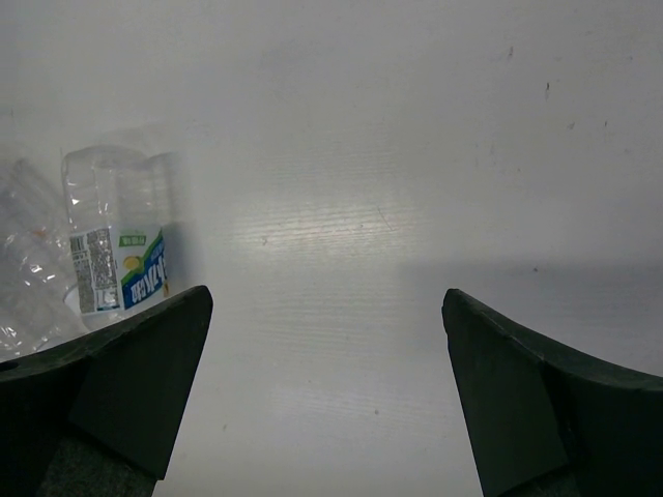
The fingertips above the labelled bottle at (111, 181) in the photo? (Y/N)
N.
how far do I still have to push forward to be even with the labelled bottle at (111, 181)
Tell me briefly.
Approx. 17.4 cm.
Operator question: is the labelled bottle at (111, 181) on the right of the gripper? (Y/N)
N
